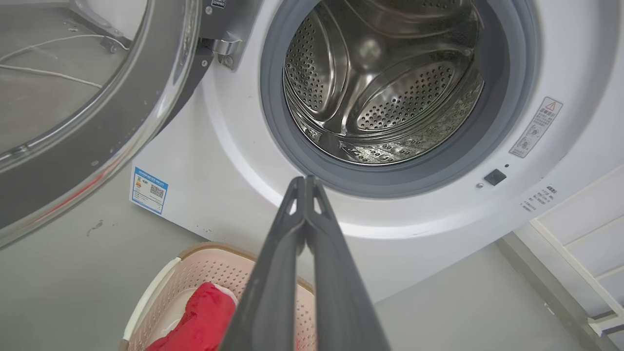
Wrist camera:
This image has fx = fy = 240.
Find the depth of the basket. (in inches) Return JSON.
Answer:
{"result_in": 13.4}
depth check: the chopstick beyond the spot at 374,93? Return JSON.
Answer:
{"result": null}
